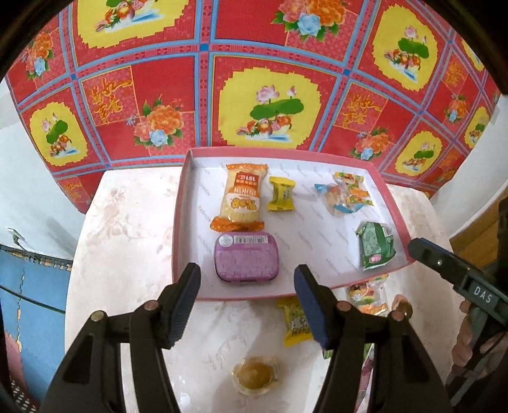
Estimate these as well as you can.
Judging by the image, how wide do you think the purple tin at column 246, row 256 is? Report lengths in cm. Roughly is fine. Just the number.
6
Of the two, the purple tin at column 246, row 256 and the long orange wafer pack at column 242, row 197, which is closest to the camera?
purple tin
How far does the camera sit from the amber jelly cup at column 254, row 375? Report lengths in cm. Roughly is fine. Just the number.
12
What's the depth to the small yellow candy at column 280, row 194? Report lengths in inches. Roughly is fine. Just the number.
8
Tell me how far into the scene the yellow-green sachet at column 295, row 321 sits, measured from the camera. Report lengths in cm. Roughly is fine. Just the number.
14
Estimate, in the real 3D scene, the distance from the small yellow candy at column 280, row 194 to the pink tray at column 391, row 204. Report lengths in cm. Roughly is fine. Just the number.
17
